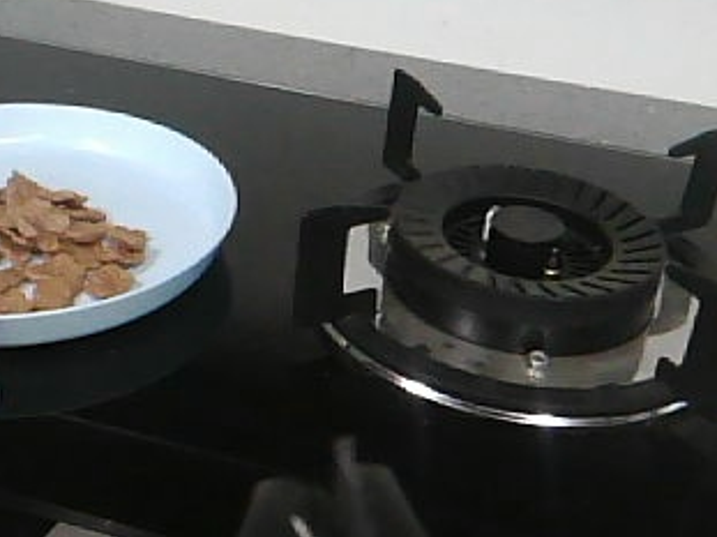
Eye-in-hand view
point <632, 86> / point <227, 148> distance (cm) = 28.4
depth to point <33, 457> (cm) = 36.0
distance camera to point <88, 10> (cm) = 73.9
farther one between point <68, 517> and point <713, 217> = point <713, 217>
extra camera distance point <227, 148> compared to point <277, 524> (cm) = 47.1
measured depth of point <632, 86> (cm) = 71.8
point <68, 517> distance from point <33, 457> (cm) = 3.0
